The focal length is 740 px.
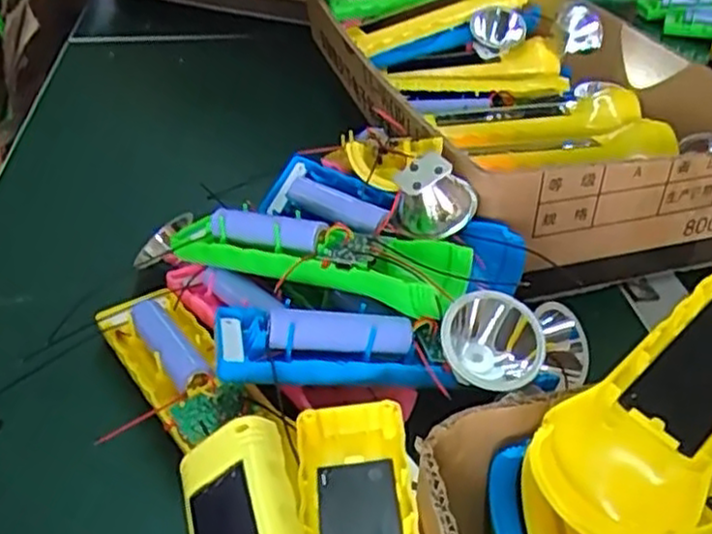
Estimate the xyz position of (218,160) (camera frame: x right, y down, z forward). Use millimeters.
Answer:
(-132, -102, 704)

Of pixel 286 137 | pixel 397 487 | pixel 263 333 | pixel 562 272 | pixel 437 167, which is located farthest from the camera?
pixel 286 137

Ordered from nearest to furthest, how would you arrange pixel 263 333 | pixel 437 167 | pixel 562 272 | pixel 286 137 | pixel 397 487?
pixel 397 487 → pixel 263 333 → pixel 437 167 → pixel 562 272 → pixel 286 137

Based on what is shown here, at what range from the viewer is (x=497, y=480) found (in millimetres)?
263

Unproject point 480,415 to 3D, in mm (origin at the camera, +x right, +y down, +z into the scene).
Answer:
(44, 52, 258)

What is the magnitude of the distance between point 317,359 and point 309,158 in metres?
0.168

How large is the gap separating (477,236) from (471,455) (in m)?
0.132

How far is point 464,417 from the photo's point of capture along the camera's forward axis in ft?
0.838

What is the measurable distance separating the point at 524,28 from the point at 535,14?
0.014m

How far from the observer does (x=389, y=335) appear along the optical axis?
33.1cm

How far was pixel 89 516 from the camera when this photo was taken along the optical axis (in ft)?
1.041

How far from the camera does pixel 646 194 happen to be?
386 mm

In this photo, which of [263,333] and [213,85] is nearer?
[263,333]

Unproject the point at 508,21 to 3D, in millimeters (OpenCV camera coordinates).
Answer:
(121, -194, 583)

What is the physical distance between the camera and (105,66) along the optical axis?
0.705 meters

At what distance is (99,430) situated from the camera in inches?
13.44

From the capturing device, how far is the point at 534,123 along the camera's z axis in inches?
19.33

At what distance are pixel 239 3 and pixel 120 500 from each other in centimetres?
54.5

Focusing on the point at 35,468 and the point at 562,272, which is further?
the point at 562,272

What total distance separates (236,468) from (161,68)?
1.765 feet

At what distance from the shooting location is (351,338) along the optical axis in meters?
0.326

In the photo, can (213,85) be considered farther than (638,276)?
Yes

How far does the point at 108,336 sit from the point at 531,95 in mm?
351
